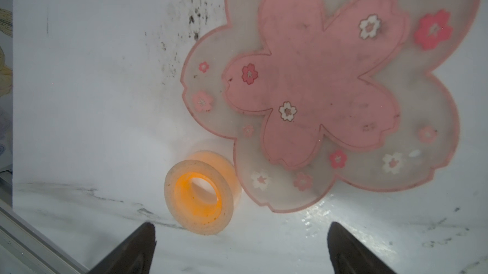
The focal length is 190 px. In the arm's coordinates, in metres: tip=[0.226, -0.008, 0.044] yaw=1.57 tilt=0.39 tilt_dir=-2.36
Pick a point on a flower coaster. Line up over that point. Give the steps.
Flower coaster: at (310, 81)
Where the gripper would land: (254, 195)
Gap right in the picture ≈ 0.033 m
Gap up in the picture ≈ 0.073 m
Picture right, in the arm's axes = (cos(yaw), sin(yaw)) = (cos(1.57), sin(1.57)) = (0.001, 1.000)
Picture up, in the arm's axes = (-sin(yaw), cos(yaw)) = (-1.000, 0.001)
Move = gap right × picture right + gap up × picture up = 0.033 × (0.001, 1.000) + 0.073 × (-1.000, 0.001) = (-0.073, 0.033) m
Target = tip + move = (0.226, -0.008) + (-0.073, 0.033) = (0.153, 0.025) m
Length of the move = √((-0.073)² + 0.033²) = 0.080 m
Lined up already (within 0.02 m)? 0.080 ≥ 0.02, so no
